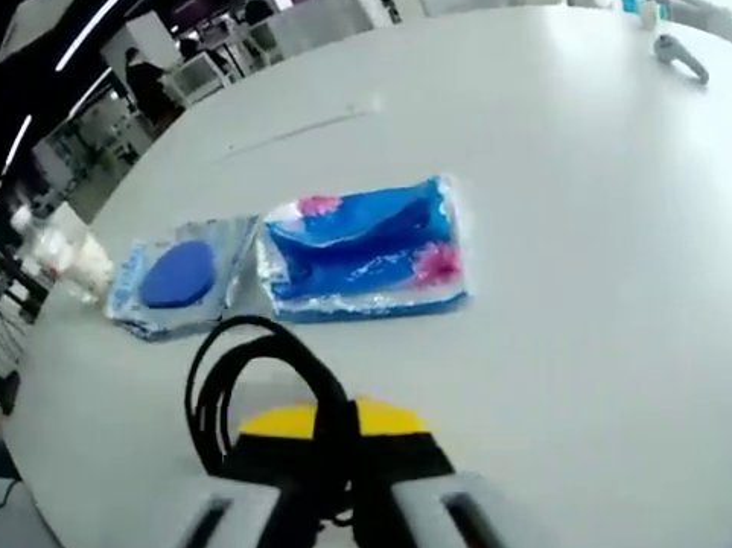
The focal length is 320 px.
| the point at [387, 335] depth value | 18.0 cm |
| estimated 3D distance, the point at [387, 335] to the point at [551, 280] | 10.2 cm |
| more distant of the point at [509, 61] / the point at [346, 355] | the point at [509, 61] |
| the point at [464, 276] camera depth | 18.5 cm |
